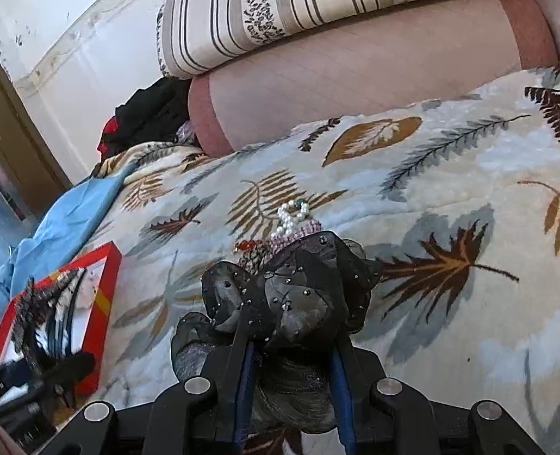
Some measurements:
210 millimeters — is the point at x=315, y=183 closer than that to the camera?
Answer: No
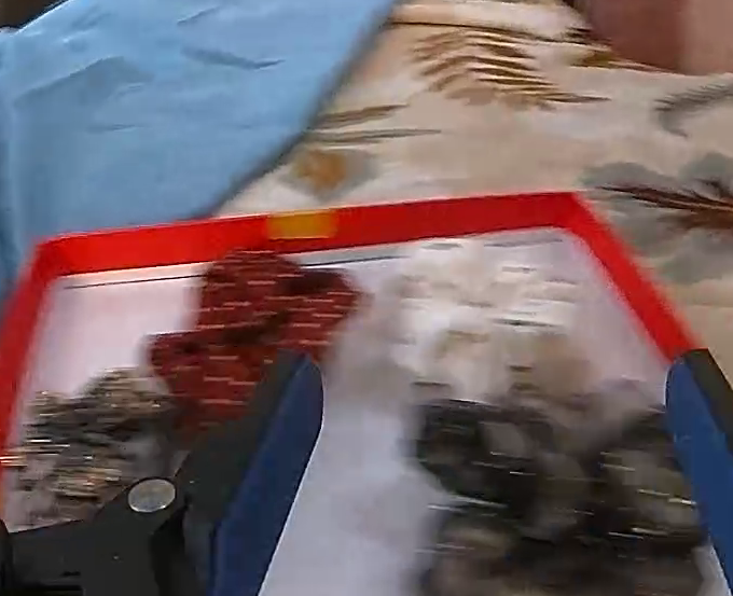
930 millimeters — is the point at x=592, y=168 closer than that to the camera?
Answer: Yes
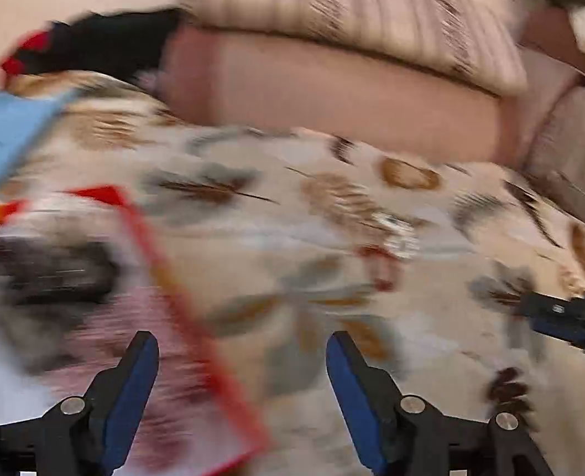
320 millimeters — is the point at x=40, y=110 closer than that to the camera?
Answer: No
